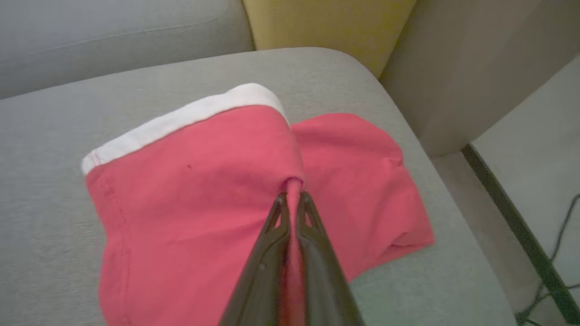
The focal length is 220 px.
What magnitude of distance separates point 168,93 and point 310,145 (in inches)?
7.84

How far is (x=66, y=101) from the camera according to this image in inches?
10.54

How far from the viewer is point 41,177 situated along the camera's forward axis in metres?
0.21

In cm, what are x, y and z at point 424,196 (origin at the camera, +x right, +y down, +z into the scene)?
(14.3, 1.6, 23.6)

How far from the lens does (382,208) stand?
0.21m

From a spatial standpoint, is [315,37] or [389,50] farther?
[389,50]

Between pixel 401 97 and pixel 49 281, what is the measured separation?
68.1 cm

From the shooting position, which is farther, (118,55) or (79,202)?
(118,55)

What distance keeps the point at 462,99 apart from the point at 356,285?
46.5cm

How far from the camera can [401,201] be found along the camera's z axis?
0.21 m

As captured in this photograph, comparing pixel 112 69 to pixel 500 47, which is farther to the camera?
pixel 112 69

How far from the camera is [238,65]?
1.045 feet

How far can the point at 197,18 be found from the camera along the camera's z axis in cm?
42.6

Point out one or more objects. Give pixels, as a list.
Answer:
- red garment (190,195)

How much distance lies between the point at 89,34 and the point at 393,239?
0.59 metres

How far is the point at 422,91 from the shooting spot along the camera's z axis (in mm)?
491

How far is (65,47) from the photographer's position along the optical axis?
1.256 ft

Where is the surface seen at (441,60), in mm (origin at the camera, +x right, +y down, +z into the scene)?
(297, -238, 427)
